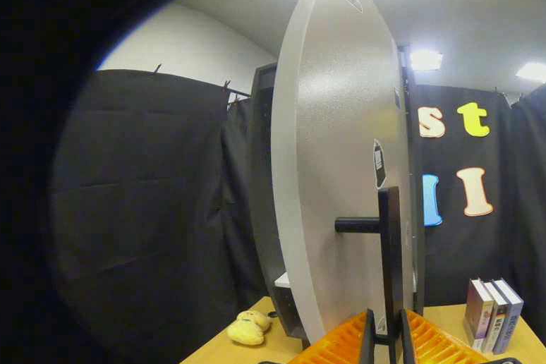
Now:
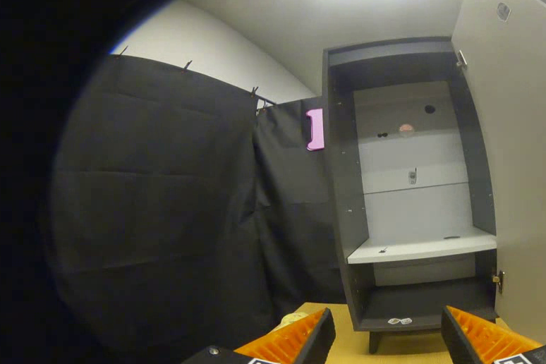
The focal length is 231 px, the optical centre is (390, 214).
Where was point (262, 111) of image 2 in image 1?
[233, 106]
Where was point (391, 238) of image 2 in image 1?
hidden
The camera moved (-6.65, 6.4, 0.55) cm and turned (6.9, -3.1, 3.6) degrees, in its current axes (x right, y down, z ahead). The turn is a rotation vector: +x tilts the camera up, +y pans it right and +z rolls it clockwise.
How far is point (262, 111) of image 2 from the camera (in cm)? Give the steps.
In image 1: (233, 106)
Lens distortion: too large to triangulate
Estimated depth: about 47.2 cm
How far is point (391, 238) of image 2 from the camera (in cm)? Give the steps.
In image 1: hidden, so can't triangulate
Estimated depth: about 29.9 cm
